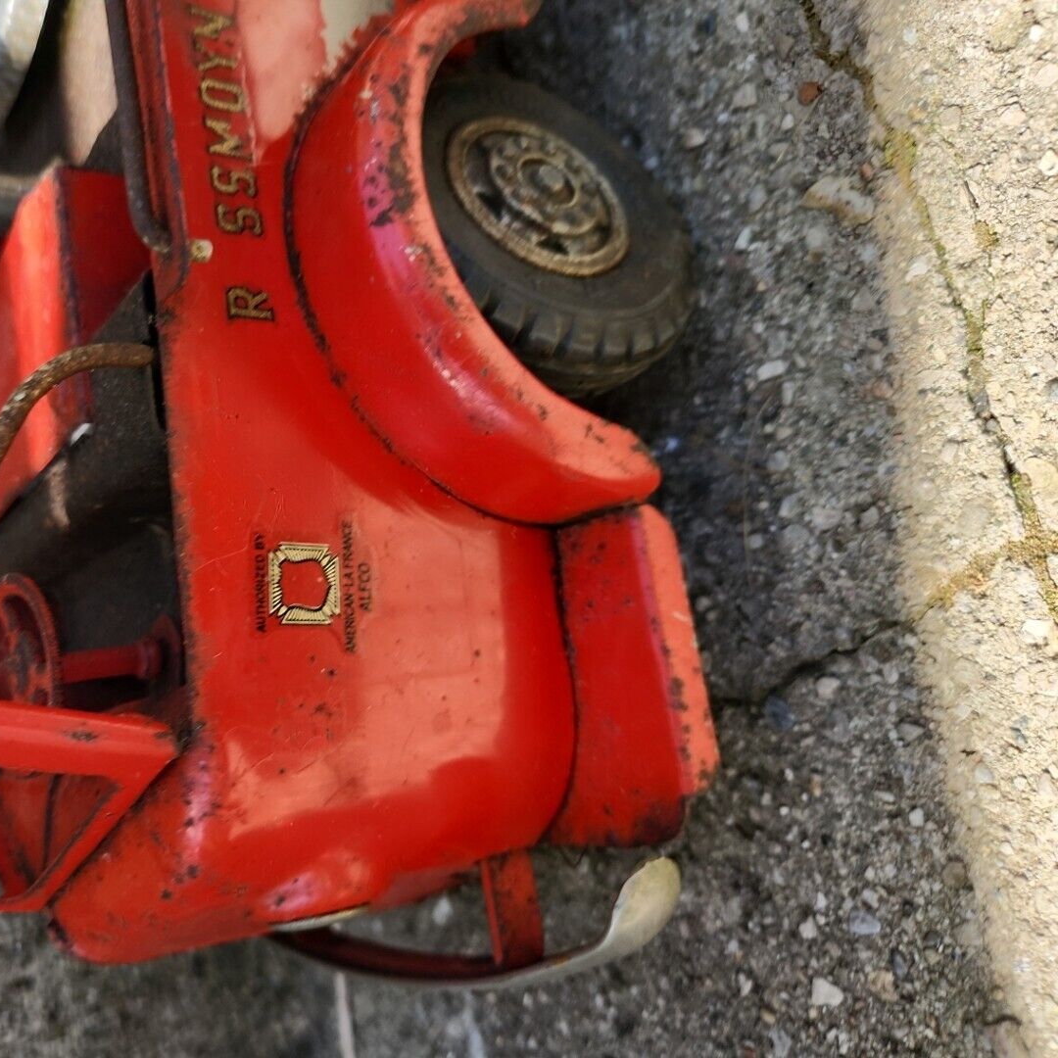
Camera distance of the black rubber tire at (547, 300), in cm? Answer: roughly 24.5cm
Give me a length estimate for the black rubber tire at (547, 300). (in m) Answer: roughly 0.062m
